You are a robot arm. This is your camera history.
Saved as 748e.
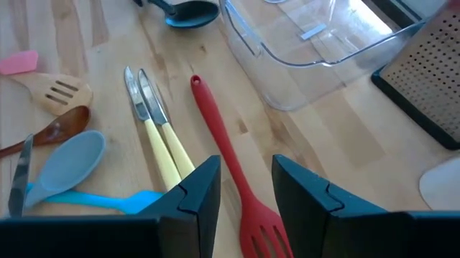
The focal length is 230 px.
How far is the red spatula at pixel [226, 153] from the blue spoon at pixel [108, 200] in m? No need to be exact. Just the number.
0.14
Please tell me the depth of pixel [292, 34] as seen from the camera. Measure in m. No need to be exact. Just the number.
0.35
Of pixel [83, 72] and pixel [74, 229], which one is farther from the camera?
pixel [83, 72]
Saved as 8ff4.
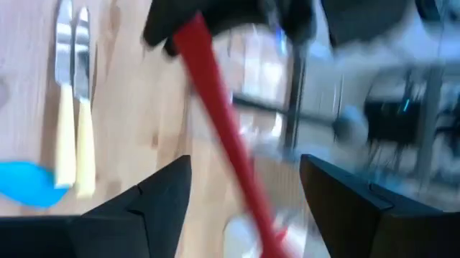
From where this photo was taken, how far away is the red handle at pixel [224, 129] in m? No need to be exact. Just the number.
0.14
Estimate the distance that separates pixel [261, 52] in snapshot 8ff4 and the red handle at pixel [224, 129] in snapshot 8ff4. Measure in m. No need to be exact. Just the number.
0.34
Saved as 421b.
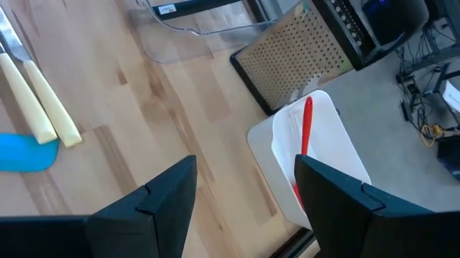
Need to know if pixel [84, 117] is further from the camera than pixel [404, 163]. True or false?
False
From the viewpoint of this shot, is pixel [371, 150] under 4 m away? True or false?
True
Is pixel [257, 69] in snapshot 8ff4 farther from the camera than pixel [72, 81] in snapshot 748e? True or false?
True
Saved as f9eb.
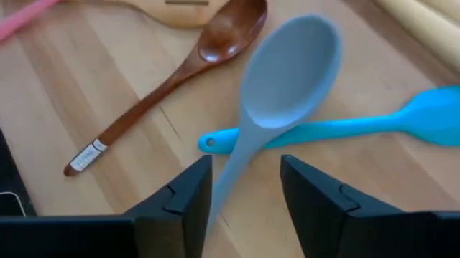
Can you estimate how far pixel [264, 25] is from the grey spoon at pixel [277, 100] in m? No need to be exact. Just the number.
0.07
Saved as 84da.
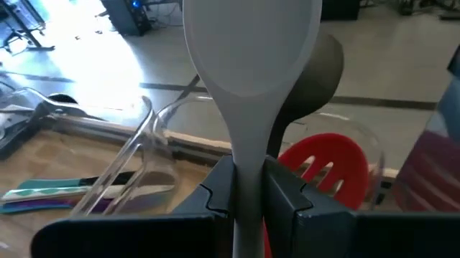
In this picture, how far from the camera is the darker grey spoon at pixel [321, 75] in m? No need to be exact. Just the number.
0.17
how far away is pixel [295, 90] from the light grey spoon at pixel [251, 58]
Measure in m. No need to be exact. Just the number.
0.09
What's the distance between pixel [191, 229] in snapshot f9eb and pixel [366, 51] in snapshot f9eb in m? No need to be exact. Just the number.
0.17
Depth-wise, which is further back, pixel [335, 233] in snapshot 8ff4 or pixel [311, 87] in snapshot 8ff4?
pixel [311, 87] in snapshot 8ff4
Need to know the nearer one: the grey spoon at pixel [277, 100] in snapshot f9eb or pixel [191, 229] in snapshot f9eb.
pixel [191, 229] in snapshot f9eb
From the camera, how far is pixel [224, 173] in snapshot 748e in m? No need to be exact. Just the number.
0.27
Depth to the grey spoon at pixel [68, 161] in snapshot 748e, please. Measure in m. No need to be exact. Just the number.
0.27
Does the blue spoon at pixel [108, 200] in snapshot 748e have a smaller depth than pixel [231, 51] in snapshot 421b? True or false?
True
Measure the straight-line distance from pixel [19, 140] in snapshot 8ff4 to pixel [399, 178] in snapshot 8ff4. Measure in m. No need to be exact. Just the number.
3.03
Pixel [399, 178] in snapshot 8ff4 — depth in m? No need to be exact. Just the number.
2.45
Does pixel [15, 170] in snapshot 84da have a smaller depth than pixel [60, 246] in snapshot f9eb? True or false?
False
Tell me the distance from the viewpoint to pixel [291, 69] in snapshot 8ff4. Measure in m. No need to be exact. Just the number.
0.49
